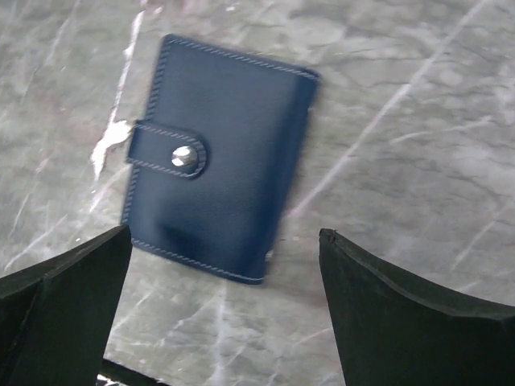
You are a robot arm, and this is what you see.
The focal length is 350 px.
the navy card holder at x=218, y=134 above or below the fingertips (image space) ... above
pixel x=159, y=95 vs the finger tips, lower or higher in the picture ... higher
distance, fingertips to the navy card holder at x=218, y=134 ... 5 cm
